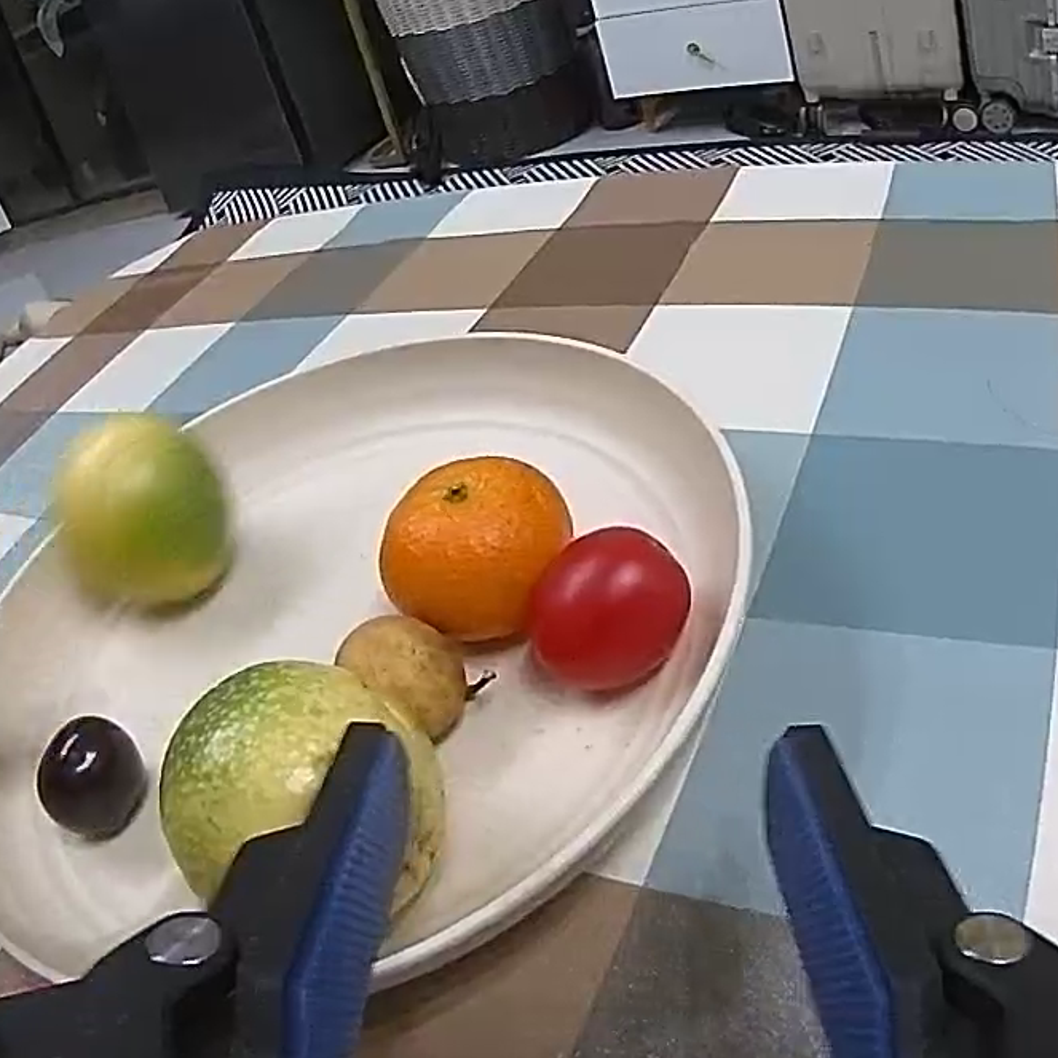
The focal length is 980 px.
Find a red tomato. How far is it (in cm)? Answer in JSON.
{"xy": [608, 605], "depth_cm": 18.0}
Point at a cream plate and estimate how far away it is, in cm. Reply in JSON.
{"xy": [653, 434], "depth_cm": 23.2}
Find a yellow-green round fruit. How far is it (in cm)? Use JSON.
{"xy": [146, 514], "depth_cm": 22.3}
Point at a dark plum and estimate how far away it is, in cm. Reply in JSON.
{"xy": [90, 777], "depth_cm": 18.0}
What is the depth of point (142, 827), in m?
0.19
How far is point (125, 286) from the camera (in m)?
0.50
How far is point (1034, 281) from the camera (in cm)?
27.8
